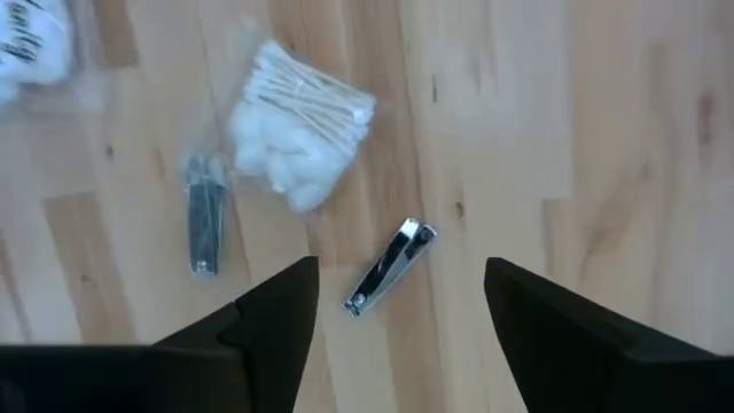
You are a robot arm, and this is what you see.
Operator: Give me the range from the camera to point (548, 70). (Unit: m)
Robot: It's 0.222 meters away.
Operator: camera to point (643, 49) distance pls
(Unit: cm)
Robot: Around 21.9 centimeters.
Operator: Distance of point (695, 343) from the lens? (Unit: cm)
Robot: About 25.1 centimeters.
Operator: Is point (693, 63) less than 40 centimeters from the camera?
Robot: yes
